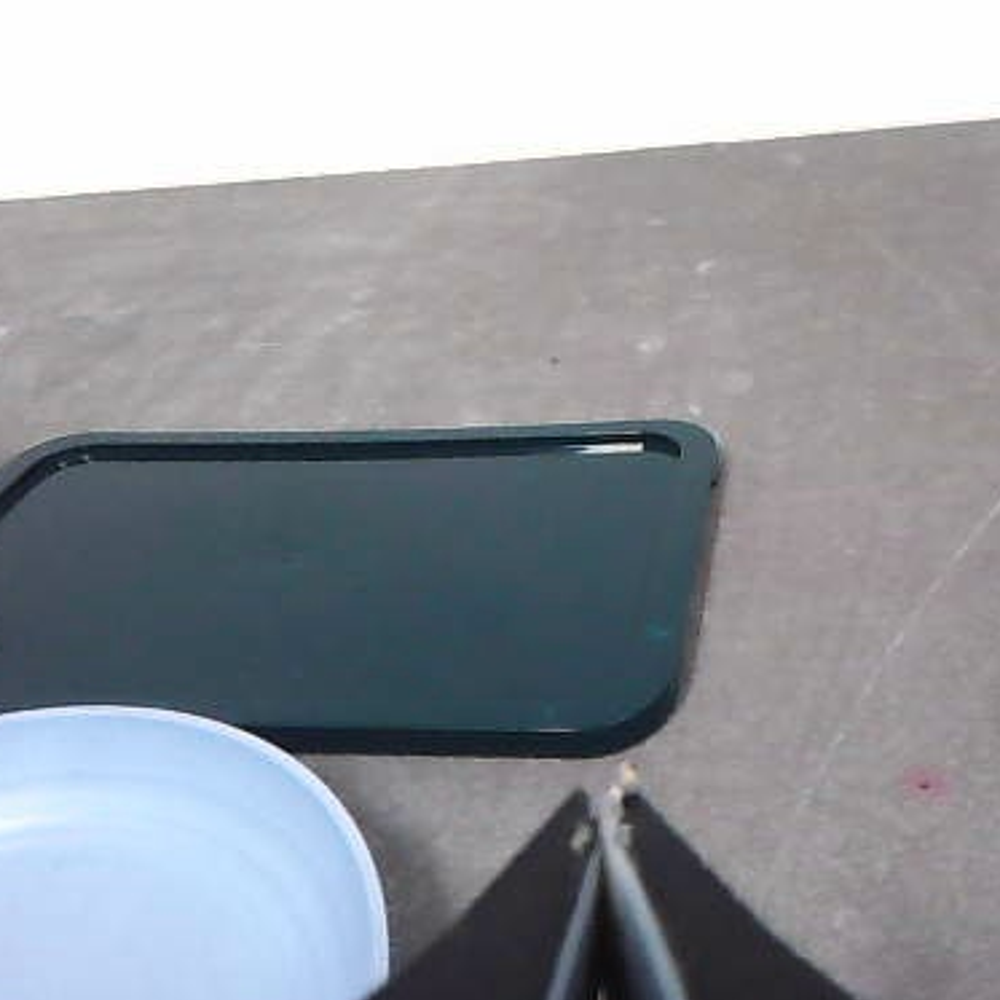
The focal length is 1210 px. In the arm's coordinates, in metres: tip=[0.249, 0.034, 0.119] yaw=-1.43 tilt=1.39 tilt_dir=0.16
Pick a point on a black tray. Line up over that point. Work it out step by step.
Black tray: pixel (483, 591)
Where the gripper would land: below the image
Gap right in the image ≈ -0.043 m
Gap up in the image ≈ 0.203 m
Image right, in the arm's axes = (cos(yaw), sin(yaw)) = (cos(-1.43), sin(-1.43)) = (0.140, -0.990)
Image up, in the arm's axes = (-sin(yaw), cos(yaw)) = (0.990, 0.140)
Move = gap right × image right + gap up × image up = -0.043 × (0.140, -0.990) + 0.203 × (0.990, 0.140) = (0.195, 0.071) m
Target = tip + move = (0.249, 0.034) + (0.195, 0.071) = (0.444, 0.105) m
Distance to move = √(0.195² + 0.071²) = 0.208 m
Already lined up (within 0.02 m)? 0.208 ≥ 0.02, so no
